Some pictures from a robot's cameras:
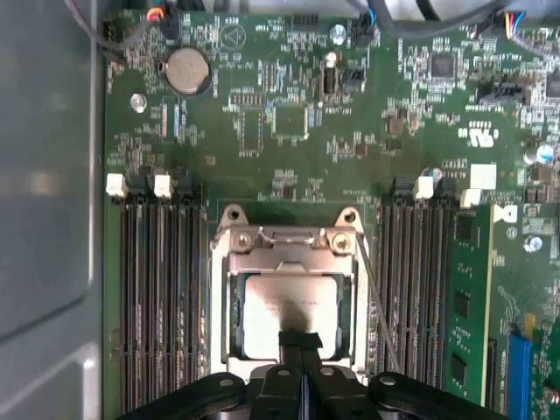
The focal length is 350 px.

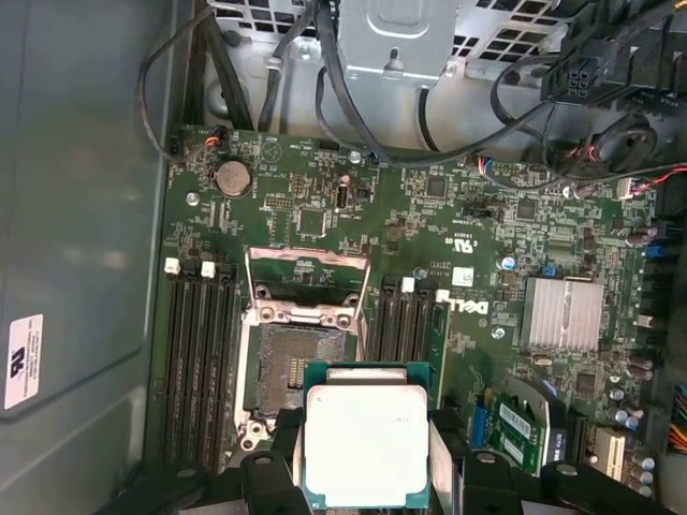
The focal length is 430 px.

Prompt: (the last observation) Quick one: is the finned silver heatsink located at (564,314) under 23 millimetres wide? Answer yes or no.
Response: no

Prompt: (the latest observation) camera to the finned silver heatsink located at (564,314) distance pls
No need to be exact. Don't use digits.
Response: two hundred sixty-two millimetres

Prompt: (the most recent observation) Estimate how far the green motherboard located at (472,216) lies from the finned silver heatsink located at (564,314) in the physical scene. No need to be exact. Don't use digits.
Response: eighty-four millimetres

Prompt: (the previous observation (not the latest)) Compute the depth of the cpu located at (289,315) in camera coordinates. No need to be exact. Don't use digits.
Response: one hundred sixty-five millimetres

